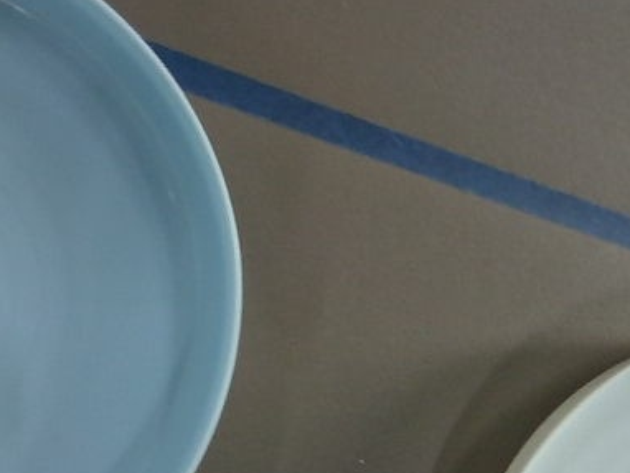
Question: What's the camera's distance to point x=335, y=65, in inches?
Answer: Close to 8.6 inches.

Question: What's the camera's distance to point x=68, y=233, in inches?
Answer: Close to 7.7 inches.

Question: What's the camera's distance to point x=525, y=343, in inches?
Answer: Close to 9.2 inches.

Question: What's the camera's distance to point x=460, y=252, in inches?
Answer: Close to 9.0 inches.

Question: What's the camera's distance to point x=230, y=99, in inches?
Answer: Close to 8.4 inches.

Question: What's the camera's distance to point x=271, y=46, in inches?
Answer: Close to 8.5 inches.

